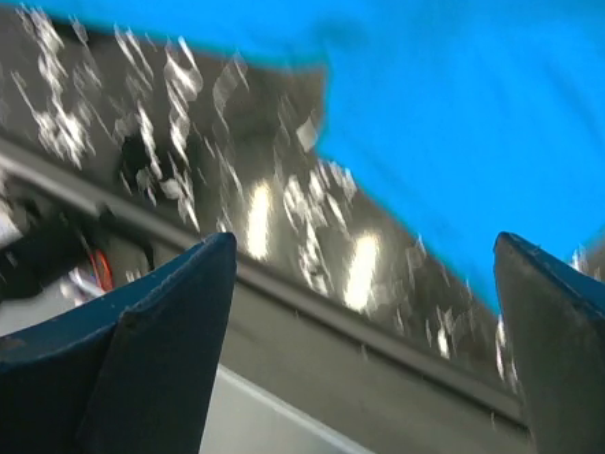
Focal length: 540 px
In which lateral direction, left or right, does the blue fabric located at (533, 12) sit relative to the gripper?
Right
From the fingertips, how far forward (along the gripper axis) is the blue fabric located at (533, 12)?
14.4 cm
